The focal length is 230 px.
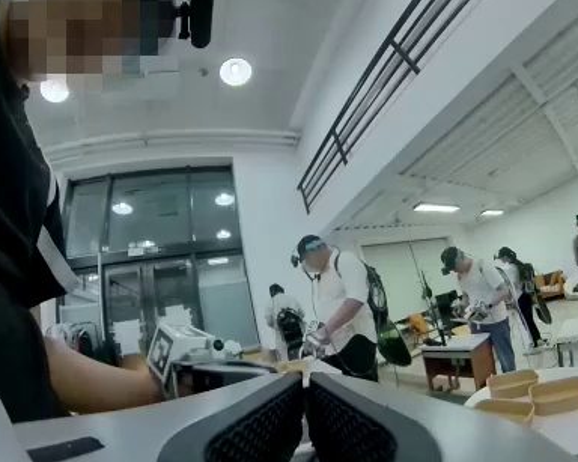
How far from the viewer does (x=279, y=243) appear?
420.1cm

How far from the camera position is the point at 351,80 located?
2.969 m

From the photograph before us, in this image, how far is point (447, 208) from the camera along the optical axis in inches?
140.67

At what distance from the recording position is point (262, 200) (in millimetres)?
4465

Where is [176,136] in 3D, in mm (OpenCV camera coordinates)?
(-2138, -1847, 4099)

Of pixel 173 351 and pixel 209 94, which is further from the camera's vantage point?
pixel 209 94

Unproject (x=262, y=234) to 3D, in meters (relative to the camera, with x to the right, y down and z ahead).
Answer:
(-0.486, 0.052, 4.189)

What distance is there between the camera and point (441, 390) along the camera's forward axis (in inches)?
68.29

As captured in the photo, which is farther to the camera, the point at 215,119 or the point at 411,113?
the point at 215,119

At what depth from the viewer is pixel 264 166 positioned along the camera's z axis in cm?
478.7

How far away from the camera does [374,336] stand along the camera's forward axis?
50.76 inches

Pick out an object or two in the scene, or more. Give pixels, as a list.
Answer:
- containers (535, 393)

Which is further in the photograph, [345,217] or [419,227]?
[419,227]

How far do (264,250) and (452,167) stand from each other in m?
3.331

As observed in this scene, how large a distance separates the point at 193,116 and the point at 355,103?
3022 mm

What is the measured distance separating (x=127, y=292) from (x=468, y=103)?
5027 mm

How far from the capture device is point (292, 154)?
5124 millimetres

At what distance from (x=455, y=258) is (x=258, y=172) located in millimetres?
3901
